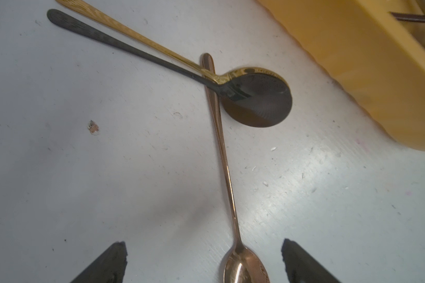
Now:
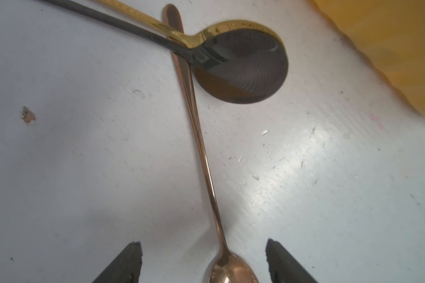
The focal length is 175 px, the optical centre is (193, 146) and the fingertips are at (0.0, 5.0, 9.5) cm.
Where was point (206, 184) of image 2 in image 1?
[226, 187]
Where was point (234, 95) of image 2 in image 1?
[251, 120]
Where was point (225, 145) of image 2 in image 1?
[242, 157]
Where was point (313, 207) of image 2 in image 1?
[312, 211]
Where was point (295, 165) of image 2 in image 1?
[297, 176]
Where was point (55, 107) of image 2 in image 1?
[114, 122]
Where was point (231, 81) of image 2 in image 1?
[250, 111]
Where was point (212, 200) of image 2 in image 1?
[231, 200]
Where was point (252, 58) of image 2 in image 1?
[268, 96]
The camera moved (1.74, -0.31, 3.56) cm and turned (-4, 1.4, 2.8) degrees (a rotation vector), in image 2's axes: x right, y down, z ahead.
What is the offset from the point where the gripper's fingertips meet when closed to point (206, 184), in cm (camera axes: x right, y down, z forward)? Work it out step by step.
Same point in image 1: (226, 187)
Lens distortion: small
Corrected for the turn = (226, 187) rotated by (4, -1.4, -2.8) degrees = (223, 173)
Shift in x = 223 - 206 = 17 px
Pixels from centre = 223 - 193 = 30 px
Depth = (focal length * move right - pixels from centre * move ahead) / shift = (175 * 1.74 - 30 * 3.56) / 17 = (304.5 - 106.8) / 17 = 197.7 / 17 = 11.6 cm
Right of the camera: about 0.8 cm
Down from the camera: about 2.3 cm
Offset = (right, down, depth) - fingertips = (0.8, 2.3, 11.6) - (0.0, 5.0, 9.5) = (0.8, -2.7, 2.1) cm
Between the fingers? no
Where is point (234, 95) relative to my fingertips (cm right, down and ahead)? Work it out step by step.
Same point in image 1: (251, 120)
Lens distortion: small
Corrected for the turn = (251, 120) rotated by (4, -1.4, -2.8) degrees = (245, 105)
Shift in x = 245 - 234 = 11 px
Pixels from centre = 245 - 193 = 52 px
Depth = (focal length * move right - pixels from centre * move ahead) / shift = (175 * 1.74 - 52 * 3.56) / 11 = (304.5 - 185.12) / 11 = 119.38 / 11 = 10.9 cm
Right of the camera: about 2.5 cm
Down from the camera: about -3.0 cm
Offset = (right, down, depth) - fingertips = (2.5, -3.0, 10.9) - (0.0, 5.0, 9.5) = (2.5, -8.0, 1.4) cm
Between the fingers? no
